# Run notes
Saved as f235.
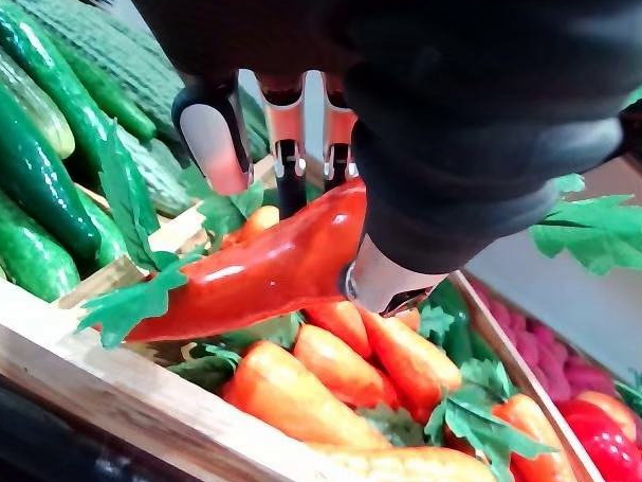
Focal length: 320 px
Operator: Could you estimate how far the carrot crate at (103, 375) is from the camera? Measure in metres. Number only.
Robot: 0.130
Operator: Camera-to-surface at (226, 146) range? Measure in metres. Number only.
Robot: 0.113
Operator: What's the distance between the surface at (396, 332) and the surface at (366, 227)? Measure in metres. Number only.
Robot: 0.202
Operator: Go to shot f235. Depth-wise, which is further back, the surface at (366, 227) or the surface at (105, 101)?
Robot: surface at (105, 101)
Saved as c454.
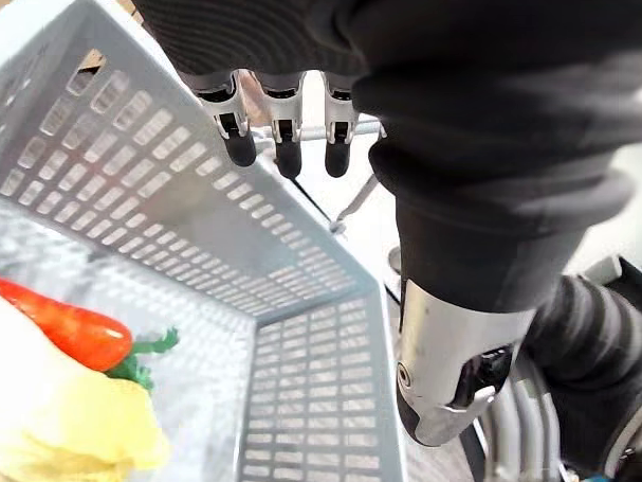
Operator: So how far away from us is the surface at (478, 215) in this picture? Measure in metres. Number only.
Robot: 0.065
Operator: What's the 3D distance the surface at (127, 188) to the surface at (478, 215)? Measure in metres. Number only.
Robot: 0.252
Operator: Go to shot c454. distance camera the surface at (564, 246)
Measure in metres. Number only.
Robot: 0.075
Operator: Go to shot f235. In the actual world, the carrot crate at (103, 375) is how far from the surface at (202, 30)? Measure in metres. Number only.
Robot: 0.132
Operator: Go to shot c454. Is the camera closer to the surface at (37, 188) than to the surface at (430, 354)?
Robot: no
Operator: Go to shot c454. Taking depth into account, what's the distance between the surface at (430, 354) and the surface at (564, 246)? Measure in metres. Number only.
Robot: 0.061
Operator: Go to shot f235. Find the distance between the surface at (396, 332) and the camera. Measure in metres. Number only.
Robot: 0.263
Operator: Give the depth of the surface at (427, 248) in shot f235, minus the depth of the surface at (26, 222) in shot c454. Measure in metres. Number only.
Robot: -0.172
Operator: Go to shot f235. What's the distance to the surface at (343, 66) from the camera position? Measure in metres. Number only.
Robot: 0.073
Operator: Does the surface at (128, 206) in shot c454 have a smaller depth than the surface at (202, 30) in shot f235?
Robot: no
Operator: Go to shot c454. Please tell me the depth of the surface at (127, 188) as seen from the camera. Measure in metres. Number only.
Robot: 0.242
